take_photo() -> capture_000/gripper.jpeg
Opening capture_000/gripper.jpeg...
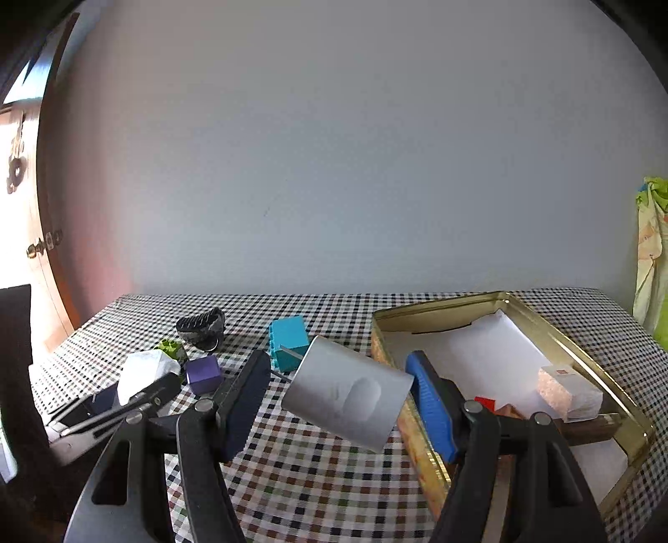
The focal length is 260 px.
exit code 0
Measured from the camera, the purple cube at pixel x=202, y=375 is 23.1 cm away.
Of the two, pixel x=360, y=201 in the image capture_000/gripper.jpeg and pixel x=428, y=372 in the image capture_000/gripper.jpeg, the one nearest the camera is pixel x=428, y=372 in the image capture_000/gripper.jpeg.
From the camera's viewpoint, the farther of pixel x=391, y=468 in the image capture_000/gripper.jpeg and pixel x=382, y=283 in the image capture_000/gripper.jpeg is pixel x=382, y=283 in the image capture_000/gripper.jpeg.
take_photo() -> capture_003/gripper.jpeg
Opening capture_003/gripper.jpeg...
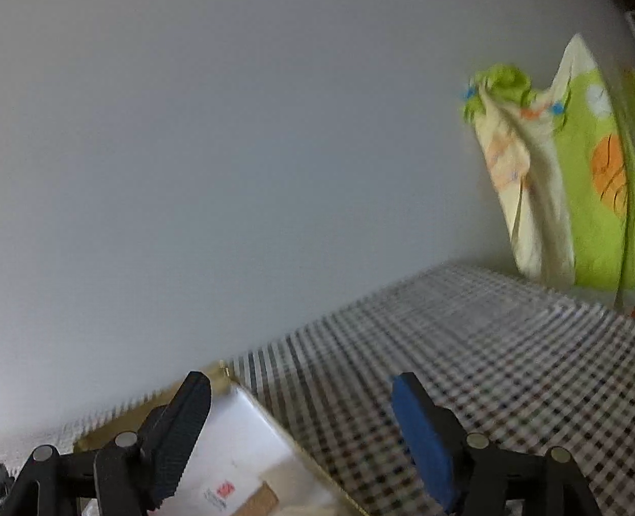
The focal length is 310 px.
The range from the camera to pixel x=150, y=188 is 35.1 cm.
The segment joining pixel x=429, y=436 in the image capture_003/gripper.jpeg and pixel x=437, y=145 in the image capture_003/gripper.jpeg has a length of 48.3 cm.
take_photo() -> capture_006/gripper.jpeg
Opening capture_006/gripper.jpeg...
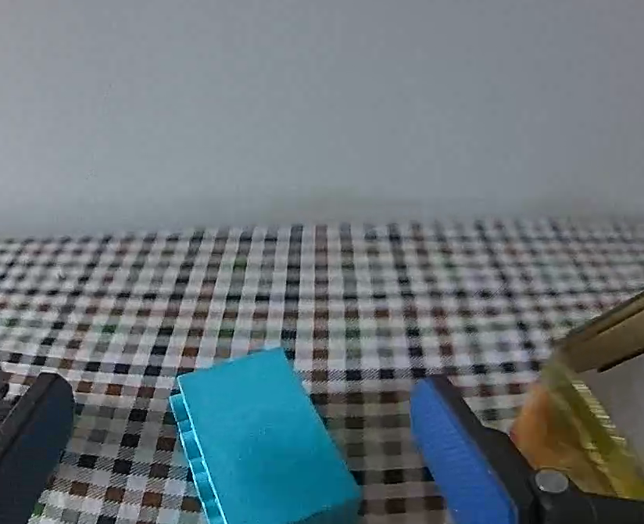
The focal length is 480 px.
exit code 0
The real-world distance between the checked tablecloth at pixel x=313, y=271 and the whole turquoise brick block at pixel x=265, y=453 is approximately 11.5 cm.
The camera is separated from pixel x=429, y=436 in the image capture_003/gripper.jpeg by 7.2 cm.
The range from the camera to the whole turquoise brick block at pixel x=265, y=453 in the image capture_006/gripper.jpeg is 12.3 cm.
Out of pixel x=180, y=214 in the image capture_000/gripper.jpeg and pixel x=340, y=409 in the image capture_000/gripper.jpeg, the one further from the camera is pixel x=180, y=214 in the image capture_000/gripper.jpeg.
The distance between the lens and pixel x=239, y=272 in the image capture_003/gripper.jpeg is 40.2 cm.
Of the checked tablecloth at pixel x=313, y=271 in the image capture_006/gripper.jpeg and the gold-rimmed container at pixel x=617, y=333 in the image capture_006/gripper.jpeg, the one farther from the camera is the checked tablecloth.
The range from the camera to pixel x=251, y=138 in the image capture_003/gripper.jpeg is 38.0 cm.
